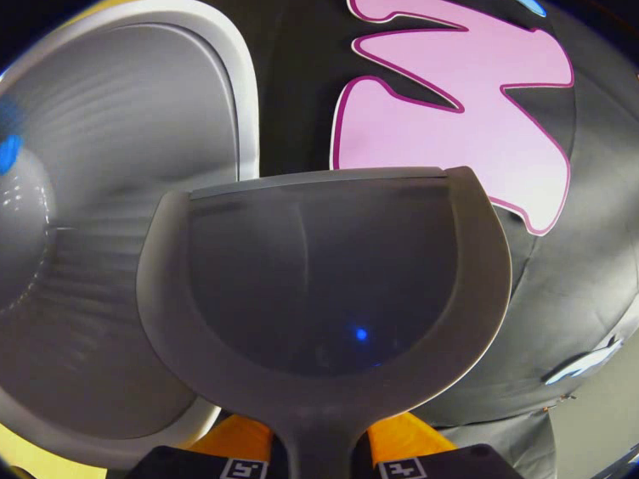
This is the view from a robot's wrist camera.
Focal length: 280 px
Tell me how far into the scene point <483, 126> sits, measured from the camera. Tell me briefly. In camera coordinates, point <483, 126> has a depth of 23.9 cm.
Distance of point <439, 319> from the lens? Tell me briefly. Point <439, 319> has a depth from the camera of 13.4 cm.
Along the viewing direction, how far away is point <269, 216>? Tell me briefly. The distance between the lens and point <269, 216> is 16.5 cm.
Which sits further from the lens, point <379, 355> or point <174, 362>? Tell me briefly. Between point <174, 362> and point <379, 355>, the greater distance from the camera belongs to point <379, 355>.
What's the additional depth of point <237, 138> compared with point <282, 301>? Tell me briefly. Point <237, 138> sits deeper in the scene than point <282, 301>, by 5.1 cm.
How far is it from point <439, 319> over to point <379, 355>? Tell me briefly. distance from point <439, 319> to point <379, 355> is roughly 4.1 cm
